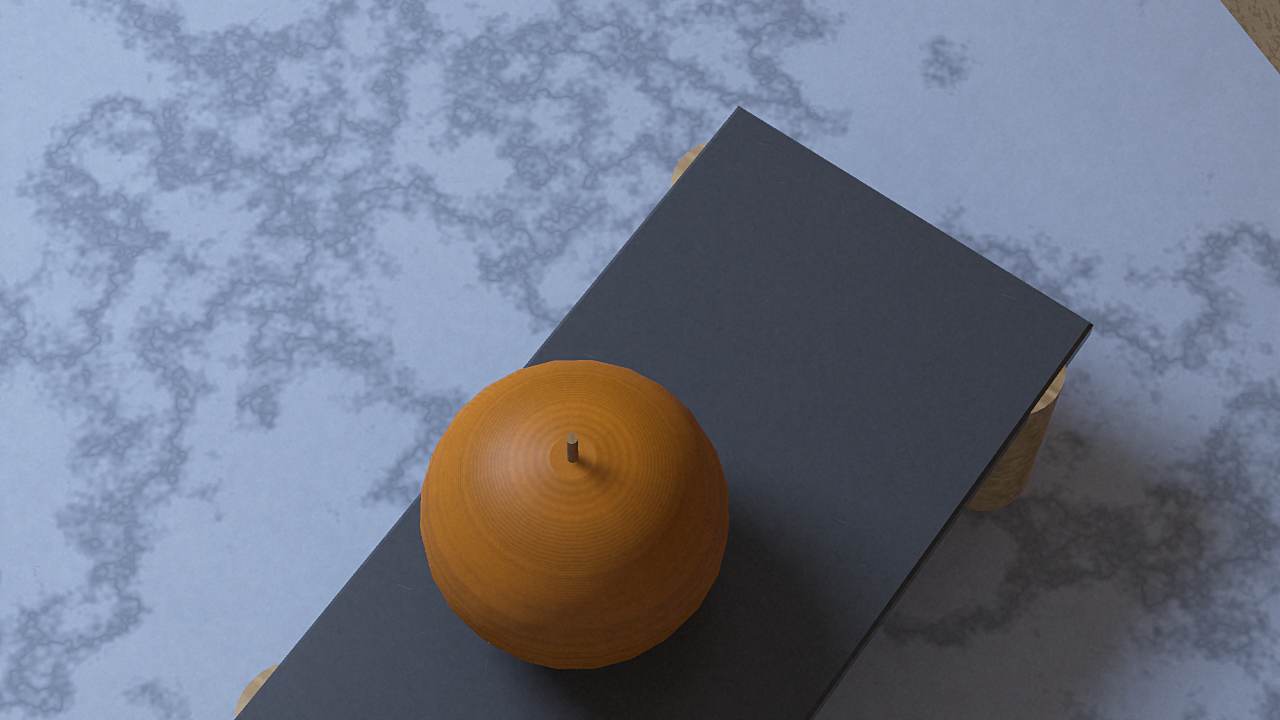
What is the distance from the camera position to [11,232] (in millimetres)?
719

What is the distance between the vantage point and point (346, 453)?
2.265ft

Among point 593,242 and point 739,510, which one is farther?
point 593,242

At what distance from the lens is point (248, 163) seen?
2.391ft

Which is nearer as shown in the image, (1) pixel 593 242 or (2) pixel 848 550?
(2) pixel 848 550

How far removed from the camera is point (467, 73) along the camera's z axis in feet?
2.435

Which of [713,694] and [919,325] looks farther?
[919,325]

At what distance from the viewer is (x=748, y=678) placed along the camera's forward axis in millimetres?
599

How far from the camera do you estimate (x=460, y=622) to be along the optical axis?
604mm

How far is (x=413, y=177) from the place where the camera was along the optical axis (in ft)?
2.386

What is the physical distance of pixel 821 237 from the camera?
2.129 feet

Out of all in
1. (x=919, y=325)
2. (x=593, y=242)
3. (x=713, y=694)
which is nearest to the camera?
(x=713, y=694)

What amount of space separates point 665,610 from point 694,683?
0.043 metres

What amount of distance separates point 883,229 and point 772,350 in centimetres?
4.5

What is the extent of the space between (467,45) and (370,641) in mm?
214

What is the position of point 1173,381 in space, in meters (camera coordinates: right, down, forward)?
(0.146, 0.006, 0.702)

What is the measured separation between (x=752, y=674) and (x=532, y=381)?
9.1 centimetres

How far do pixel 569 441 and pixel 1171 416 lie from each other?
222 millimetres

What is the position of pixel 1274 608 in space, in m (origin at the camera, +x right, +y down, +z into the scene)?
(0.166, 0.065, 0.673)

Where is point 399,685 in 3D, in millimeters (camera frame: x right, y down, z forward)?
(-56, 76, 597)

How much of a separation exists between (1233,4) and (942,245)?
6.24 inches

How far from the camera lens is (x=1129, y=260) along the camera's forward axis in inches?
28.25

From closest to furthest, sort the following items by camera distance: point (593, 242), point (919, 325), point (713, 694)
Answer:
1. point (713, 694)
2. point (919, 325)
3. point (593, 242)
